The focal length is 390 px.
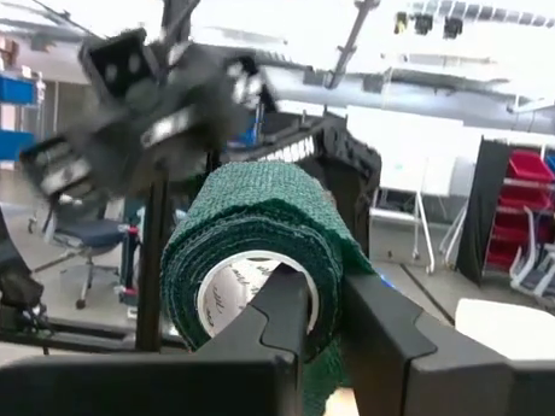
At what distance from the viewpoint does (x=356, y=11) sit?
2912 mm

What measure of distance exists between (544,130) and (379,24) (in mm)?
2514

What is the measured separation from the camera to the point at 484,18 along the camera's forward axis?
3884mm

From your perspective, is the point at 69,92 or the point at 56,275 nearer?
the point at 56,275

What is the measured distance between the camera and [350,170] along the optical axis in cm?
61.2

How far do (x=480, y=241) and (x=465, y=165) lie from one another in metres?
1.002

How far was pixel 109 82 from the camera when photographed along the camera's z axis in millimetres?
286

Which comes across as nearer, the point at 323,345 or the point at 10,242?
the point at 323,345

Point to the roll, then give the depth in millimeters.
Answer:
(262, 259), 97 millimeters

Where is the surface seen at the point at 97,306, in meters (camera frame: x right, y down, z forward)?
(-1.207, 0.662, 2.620)

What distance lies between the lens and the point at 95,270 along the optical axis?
309.4cm

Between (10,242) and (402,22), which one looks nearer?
(10,242)

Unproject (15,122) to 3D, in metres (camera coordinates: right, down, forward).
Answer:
(-2.653, -0.866, 3.962)

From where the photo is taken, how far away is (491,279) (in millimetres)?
4195

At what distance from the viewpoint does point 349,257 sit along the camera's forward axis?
0.315ft

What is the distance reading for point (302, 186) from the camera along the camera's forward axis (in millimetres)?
112

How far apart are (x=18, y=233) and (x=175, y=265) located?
181.11 inches

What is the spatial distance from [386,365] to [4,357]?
2.571m
